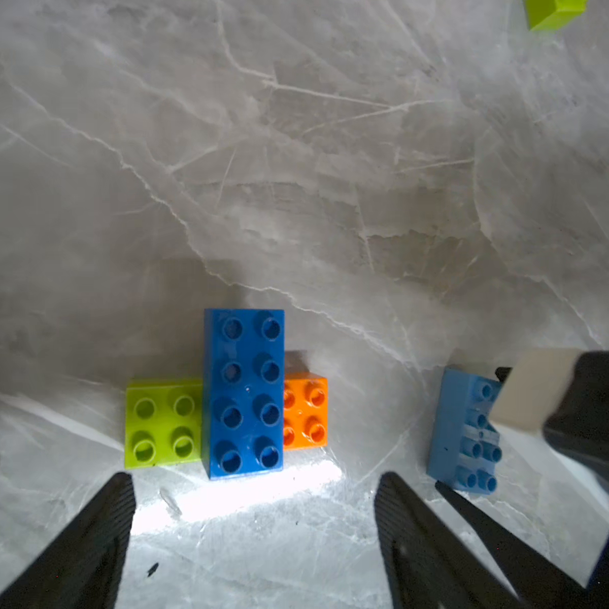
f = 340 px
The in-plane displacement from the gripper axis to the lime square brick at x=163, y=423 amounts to 0.04 m left and 0.02 m down.
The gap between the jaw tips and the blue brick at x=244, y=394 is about 0.05 m.
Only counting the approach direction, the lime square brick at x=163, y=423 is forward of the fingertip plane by 0.05 m.
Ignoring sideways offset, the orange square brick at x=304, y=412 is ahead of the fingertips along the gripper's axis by 0.06 m.
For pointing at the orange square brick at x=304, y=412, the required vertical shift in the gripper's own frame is down.
